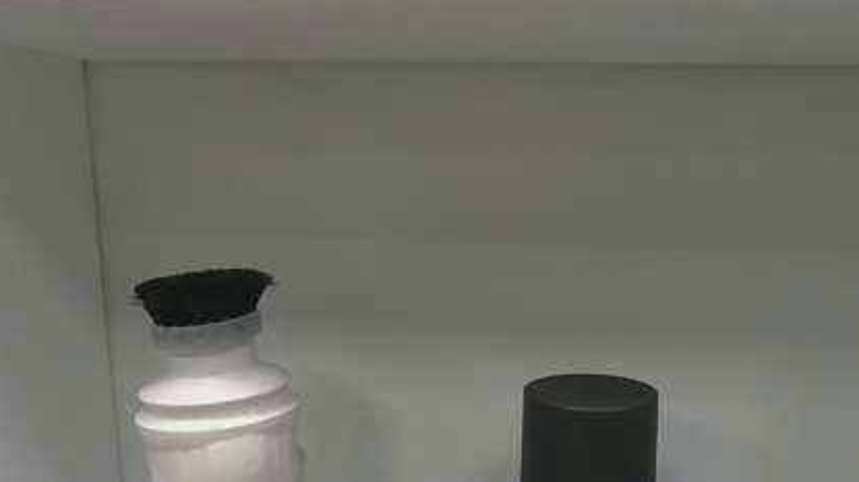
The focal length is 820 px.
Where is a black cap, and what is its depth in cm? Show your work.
Location: (588, 447)
Edges: (522, 444), (655, 444)
Span in pixels = 655 - 522 = 133 px
True span ≈ 3.2 cm
Distance = focal length × true span / span in pixels = 820 × 3.2 / 133 = 19.7 cm
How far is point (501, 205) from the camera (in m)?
0.241
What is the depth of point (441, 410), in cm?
25.8
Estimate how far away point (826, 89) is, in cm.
22.3
